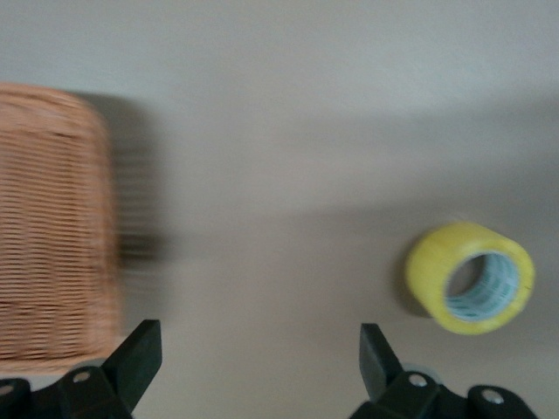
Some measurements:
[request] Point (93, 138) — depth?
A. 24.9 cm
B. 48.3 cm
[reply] A
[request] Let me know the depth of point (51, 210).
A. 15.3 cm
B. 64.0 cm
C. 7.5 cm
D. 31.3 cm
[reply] D
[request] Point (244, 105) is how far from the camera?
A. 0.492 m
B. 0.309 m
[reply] B
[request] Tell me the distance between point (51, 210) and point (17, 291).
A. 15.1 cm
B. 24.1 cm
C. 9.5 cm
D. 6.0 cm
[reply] C
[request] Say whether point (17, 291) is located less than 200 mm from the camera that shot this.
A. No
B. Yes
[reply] A
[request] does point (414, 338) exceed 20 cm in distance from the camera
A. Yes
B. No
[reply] A
